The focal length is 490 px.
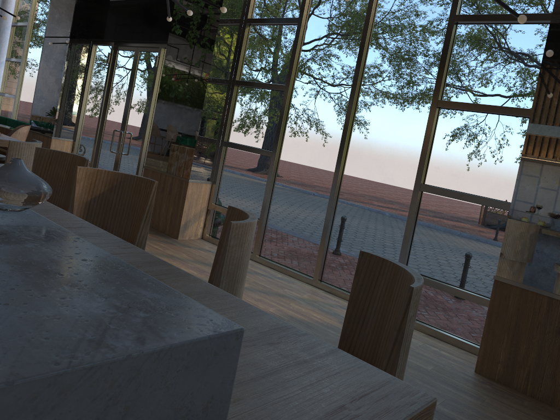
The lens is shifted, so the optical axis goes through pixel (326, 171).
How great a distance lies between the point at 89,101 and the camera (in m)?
8.78

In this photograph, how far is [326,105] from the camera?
216 inches

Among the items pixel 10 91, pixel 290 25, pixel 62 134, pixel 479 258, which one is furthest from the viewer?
pixel 10 91

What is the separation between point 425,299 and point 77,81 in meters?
7.39

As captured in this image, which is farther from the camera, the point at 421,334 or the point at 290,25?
the point at 290,25

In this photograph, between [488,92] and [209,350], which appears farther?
[488,92]

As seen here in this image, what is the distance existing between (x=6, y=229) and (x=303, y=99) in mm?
4875

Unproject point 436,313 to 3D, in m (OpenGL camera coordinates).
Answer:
(1.02, -1.32, -4.50)

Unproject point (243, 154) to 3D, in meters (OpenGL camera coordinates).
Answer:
(-1.07, 0.21, -6.24)

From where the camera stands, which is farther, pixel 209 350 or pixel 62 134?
pixel 62 134

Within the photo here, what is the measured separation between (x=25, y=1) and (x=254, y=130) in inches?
324

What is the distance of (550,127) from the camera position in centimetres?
363

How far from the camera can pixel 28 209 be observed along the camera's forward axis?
113cm

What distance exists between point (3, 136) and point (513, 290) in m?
4.39

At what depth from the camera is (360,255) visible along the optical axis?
1.88 m

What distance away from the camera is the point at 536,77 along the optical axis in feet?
13.6

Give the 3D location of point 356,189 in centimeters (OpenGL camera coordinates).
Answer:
(32, -19, -515)

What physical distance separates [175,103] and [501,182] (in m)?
4.30

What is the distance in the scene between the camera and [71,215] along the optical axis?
1.80 m

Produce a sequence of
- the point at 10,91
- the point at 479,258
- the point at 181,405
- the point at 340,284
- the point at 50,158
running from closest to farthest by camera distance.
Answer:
the point at 181,405
the point at 50,158
the point at 479,258
the point at 340,284
the point at 10,91

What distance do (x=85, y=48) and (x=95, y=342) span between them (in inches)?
372

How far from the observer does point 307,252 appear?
547cm

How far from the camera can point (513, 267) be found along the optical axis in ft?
12.1
